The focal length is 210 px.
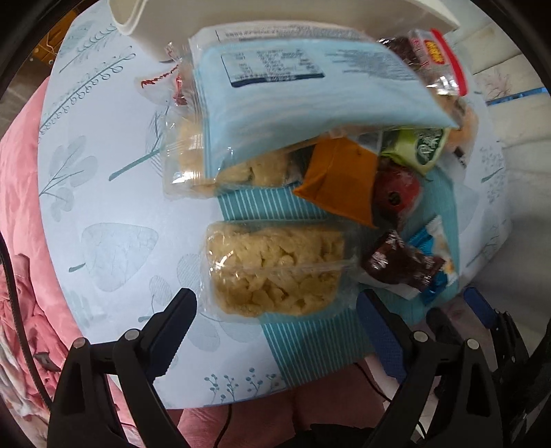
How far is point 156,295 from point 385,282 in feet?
0.579

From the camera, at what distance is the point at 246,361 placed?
155mm

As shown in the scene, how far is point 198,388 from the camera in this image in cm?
15.3

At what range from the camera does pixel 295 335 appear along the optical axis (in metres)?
0.157

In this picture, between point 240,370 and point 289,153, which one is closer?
point 289,153

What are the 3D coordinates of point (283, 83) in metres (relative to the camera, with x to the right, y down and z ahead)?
(0.004, -0.063, 0.073)

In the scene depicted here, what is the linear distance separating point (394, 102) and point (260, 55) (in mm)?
69

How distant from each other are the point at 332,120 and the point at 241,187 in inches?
2.80

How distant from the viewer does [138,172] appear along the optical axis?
0.428 ft

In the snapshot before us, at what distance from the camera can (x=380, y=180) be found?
0.125m

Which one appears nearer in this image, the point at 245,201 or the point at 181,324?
the point at 181,324

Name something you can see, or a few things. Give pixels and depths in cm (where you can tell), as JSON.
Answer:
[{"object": "white box", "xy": [155, 41]}, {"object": "pale blue packet", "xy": [293, 103], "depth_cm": 7.2}, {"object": "table", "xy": [114, 193], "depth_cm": 12.9}]

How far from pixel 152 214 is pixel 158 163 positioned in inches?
1.47

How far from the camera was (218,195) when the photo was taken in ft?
0.453

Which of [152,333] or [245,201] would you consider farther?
[245,201]

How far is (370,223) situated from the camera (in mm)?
116

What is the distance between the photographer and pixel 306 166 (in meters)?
0.129

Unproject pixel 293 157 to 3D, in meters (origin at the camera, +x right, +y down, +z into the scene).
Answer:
(0.012, -0.045, 0.119)
